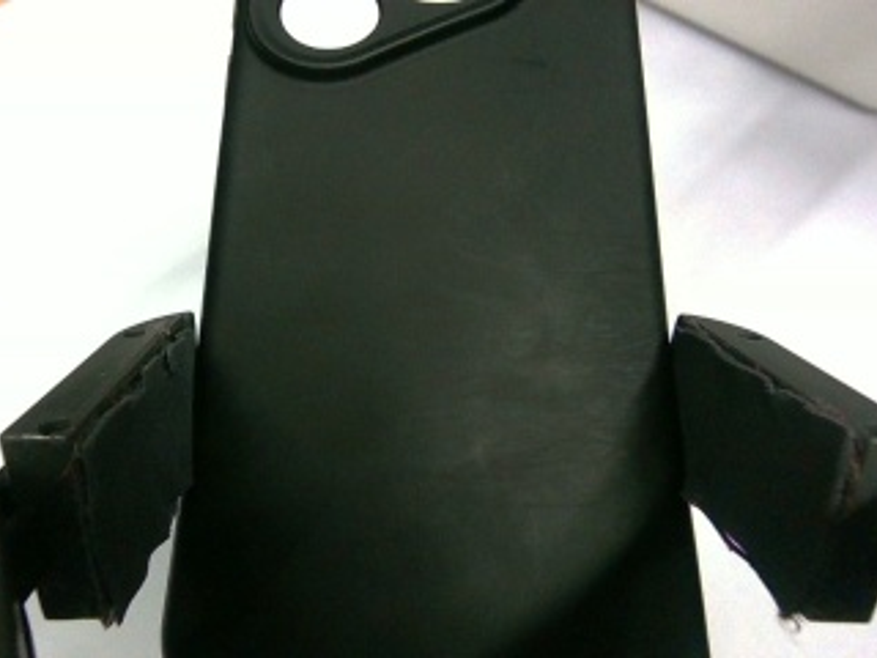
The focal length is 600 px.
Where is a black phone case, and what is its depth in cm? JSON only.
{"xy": [434, 511], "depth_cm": 7.9}
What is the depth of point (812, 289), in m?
0.216
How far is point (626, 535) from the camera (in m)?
0.079
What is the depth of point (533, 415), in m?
0.082
